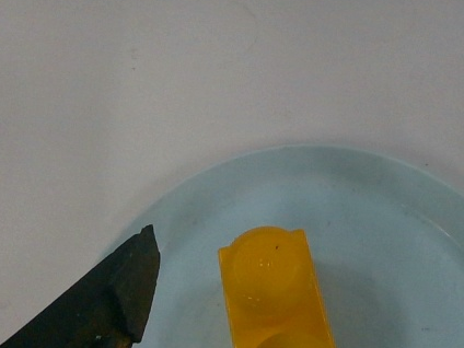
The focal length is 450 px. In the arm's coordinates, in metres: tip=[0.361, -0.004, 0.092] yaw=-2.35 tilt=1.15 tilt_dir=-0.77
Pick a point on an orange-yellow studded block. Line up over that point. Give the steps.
Orange-yellow studded block: pixel (279, 315)
Spot straight below the gripper: (333, 308)
Gap right in the picture ≈ -0.016 m
Gap up in the picture ≈ -0.004 m
Picture right, in the arm's axes = (cos(yaw), sin(yaw)) = (cos(-2.35), sin(-2.35)) = (-0.703, -0.711)
Picture up, in the arm's axes = (-sin(yaw), cos(yaw)) = (0.711, -0.703)
Move = gap right × picture right + gap up × picture up = -0.016 × (-0.703, -0.711) + (-0.004) × (0.711, -0.703) = (0.008, 0.014) m
Target = tip + move = (0.361, -0.004) + (0.008, 0.014) = (0.369, 0.010) m
Distance to move = √(0.008² + 0.014²) = 0.016 m
Lined up to begin with (within 0.02 m)? 0.016 < 0.02, so yes
